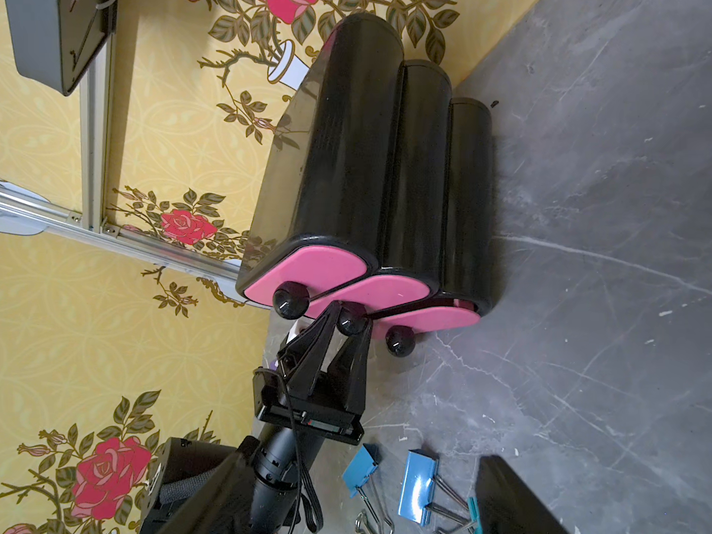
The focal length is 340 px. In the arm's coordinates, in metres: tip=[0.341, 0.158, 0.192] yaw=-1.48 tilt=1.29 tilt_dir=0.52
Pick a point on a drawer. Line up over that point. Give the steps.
Drawer: pixel (345, 155)
Going straight down, the gripper lands at: (649, 502)
Offset right in the picture ≈ -0.042 m
Offset up in the picture ≈ 0.186 m
Picture right, in the arm's axes = (cos(yaw), sin(yaw)) = (cos(-1.48), sin(-1.48)) = (0.091, -0.996)
Picture up, in the arm's axes = (-sin(yaw), cos(yaw)) = (0.996, 0.091)
Move = offset right * picture right + offset up * picture up = -0.042 * (0.091, -0.996) + 0.186 * (0.996, 0.091) = (0.181, 0.059) m
Goal = tip + move = (0.341, 0.158) + (0.181, 0.059) = (0.522, 0.217) m
Distance to move = sqrt(0.181^2 + 0.059^2) = 0.190 m
Lined up already (within 0.02 m)? 0.190 >= 0.02, so no
